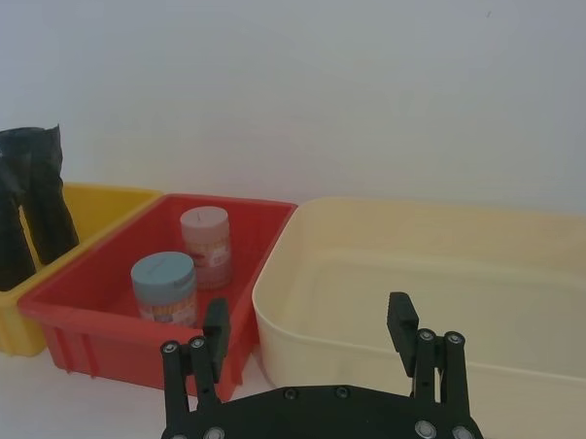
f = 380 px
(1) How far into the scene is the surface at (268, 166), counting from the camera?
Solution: 53.1 centimeters
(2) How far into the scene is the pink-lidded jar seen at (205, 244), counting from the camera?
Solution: 38.6 centimeters
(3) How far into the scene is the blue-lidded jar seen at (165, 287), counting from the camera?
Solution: 29.7 centimeters
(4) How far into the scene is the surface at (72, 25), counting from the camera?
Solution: 49.9 centimeters
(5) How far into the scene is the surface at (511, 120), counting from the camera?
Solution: 43.0 centimeters
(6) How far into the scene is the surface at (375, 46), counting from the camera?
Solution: 43.2 centimeters
